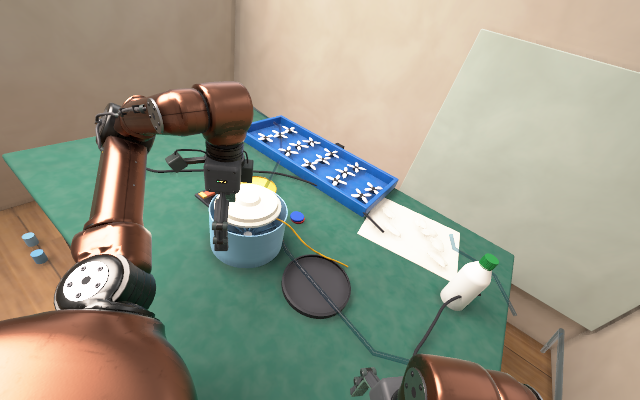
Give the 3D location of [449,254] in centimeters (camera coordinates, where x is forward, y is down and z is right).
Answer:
(118.8, 24.4, 58.0)

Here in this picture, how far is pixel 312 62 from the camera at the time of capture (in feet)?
6.495

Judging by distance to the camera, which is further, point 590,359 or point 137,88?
point 137,88

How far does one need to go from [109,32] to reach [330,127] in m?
1.541

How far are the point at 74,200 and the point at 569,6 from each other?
215.3cm

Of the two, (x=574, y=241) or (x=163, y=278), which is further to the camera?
(x=574, y=241)

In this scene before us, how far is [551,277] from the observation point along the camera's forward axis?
5.087 ft

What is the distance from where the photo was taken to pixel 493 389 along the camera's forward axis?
272 millimetres

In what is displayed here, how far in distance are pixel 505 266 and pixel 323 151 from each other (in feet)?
3.689

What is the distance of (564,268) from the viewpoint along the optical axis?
1493 mm

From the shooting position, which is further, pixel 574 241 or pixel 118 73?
pixel 118 73

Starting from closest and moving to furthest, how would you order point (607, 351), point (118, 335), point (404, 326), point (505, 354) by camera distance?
point (118, 335)
point (404, 326)
point (607, 351)
point (505, 354)

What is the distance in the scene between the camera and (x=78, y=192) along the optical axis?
39.35 inches

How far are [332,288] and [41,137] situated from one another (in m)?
2.049

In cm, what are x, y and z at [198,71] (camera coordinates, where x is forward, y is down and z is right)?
(222.8, -108.0, -102.1)

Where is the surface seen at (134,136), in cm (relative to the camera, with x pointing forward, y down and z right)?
(54.6, -13.1, -38.2)

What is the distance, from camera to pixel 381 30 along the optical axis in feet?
5.309

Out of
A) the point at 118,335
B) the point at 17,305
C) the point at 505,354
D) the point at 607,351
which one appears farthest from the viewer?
the point at 505,354

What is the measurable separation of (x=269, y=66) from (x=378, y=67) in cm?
99.1

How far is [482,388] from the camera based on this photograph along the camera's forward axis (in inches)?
10.62

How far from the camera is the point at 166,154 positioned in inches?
51.18

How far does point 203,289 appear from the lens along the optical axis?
2.681 feet

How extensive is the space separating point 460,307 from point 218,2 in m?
2.576
